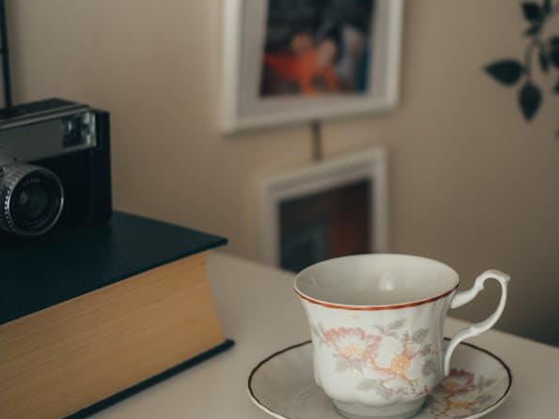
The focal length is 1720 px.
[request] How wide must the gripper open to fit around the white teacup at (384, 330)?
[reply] About 8.7 centimeters across.
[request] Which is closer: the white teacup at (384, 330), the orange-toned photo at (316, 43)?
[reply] The white teacup, it seems.
